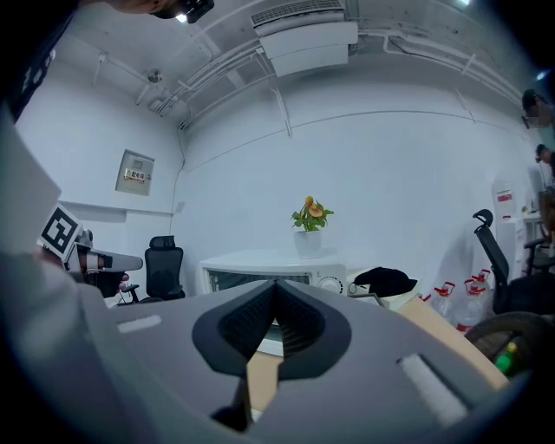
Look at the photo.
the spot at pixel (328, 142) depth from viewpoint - 106.0 cm
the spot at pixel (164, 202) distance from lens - 150.1 cm
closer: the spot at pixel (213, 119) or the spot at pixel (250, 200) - the spot at pixel (250, 200)
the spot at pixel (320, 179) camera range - 106.7 cm
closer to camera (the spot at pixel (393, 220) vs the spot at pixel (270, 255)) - the spot at pixel (270, 255)
